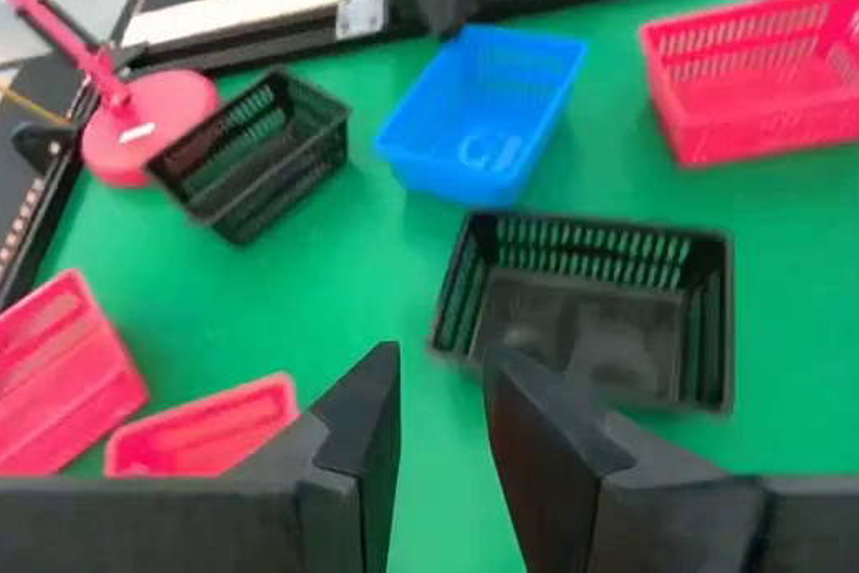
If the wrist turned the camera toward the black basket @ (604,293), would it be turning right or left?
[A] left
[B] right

[B] right

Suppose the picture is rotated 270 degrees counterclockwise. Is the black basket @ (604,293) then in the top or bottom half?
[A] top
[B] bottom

[B] bottom

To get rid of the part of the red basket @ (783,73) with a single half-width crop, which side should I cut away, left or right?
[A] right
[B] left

[A] right

